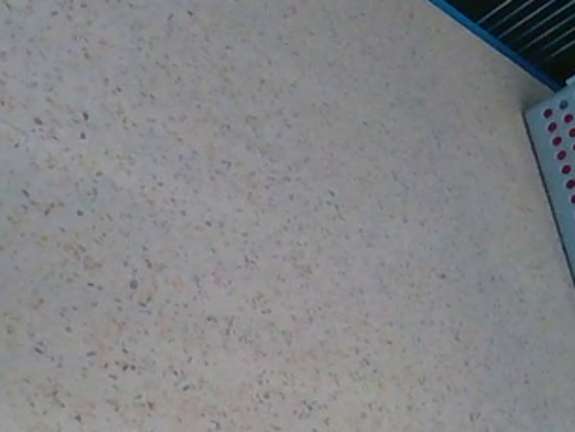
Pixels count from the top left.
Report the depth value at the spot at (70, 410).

0.269 m

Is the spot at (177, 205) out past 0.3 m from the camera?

yes

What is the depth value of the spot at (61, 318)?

0.284 m

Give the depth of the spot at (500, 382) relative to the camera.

0.504 m

